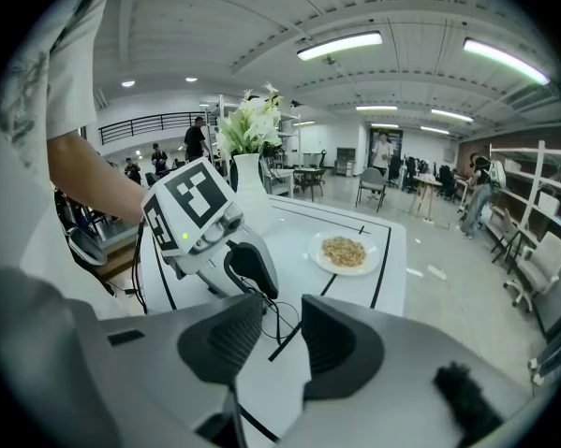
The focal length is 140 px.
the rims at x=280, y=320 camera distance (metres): 0.175
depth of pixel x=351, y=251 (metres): 0.263
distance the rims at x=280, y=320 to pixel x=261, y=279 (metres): 0.065
